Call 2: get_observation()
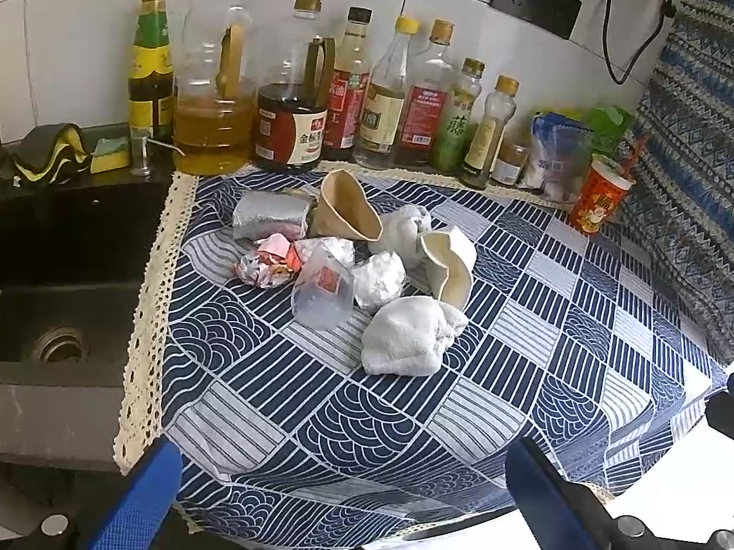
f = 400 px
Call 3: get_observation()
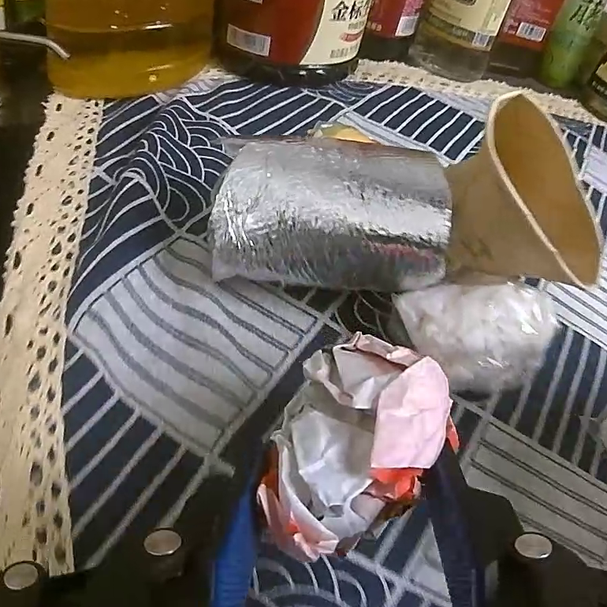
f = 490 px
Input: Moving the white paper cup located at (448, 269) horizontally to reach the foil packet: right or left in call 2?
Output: Left.
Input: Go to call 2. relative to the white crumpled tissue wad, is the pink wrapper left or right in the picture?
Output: Left.
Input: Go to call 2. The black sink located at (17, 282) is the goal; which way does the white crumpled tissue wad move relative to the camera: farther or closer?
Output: Farther.
